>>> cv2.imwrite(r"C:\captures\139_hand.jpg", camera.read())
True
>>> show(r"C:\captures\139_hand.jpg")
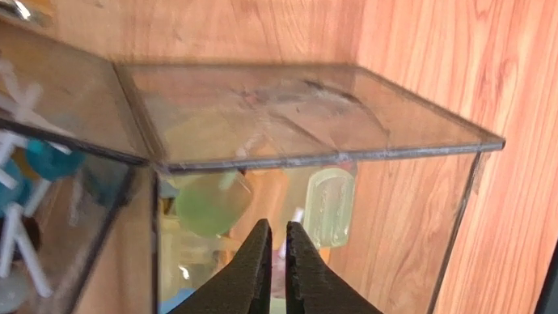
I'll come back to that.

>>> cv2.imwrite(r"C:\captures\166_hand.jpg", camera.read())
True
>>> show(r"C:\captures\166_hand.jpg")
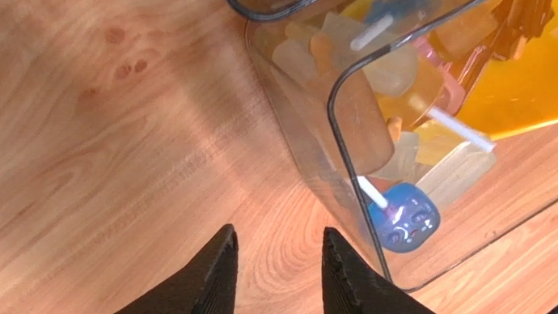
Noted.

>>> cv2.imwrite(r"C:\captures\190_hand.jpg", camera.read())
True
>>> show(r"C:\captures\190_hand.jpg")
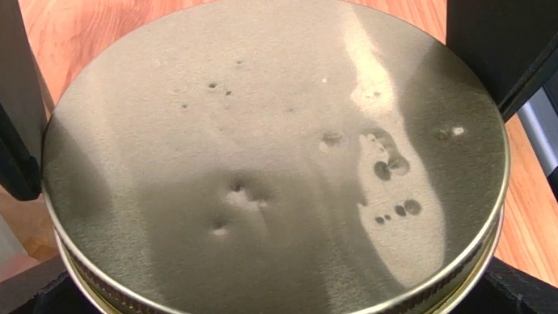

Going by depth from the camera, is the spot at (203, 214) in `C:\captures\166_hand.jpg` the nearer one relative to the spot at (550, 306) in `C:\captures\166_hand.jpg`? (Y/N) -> Y
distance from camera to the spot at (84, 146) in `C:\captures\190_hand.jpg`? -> The spot at (84, 146) in `C:\captures\190_hand.jpg` sits about 9.0 centimetres away.
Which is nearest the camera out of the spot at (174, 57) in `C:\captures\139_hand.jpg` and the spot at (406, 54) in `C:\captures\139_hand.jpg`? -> Going with the spot at (174, 57) in `C:\captures\139_hand.jpg`.
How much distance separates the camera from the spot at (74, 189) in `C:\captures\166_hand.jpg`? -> Depth: 16.7 centimetres.
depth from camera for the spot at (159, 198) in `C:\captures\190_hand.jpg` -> Somewhere near 8.2 centimetres.
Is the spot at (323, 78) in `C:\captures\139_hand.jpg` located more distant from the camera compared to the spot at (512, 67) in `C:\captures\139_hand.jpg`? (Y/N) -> N
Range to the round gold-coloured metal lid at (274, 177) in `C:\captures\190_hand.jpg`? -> 8.4 centimetres from the camera.
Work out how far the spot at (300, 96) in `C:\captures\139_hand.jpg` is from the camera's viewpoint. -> 15.1 centimetres, roughly.
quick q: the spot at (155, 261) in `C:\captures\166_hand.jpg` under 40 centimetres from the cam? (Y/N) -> Y
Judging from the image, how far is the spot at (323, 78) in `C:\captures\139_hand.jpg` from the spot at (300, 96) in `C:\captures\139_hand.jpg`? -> I'd say 1.6 centimetres.
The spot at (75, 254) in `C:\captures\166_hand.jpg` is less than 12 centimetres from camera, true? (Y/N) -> N
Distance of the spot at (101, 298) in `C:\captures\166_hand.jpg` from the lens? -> 18.9 centimetres, roughly.
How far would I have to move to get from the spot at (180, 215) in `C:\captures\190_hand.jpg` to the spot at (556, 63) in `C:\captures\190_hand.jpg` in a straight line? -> About 6.5 centimetres apart.
